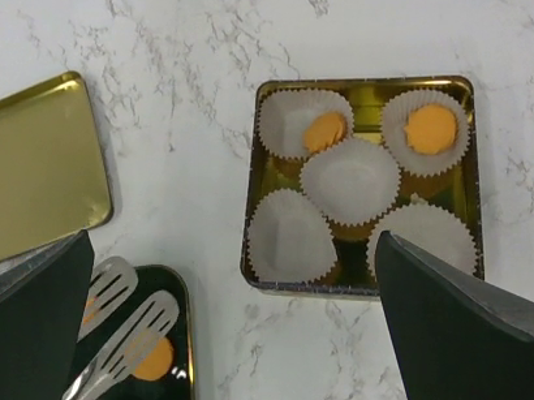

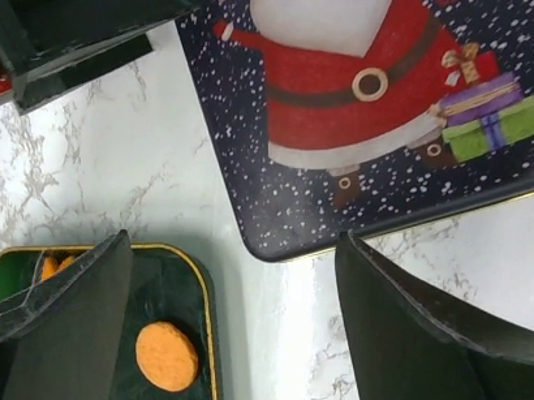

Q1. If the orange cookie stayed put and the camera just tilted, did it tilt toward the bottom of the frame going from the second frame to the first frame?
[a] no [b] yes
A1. [b] yes

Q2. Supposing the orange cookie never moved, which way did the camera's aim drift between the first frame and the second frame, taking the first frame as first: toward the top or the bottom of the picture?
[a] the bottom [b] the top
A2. [b] the top

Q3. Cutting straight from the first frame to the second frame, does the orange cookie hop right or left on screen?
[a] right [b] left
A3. [b] left

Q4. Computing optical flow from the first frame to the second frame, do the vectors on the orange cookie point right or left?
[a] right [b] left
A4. [b] left

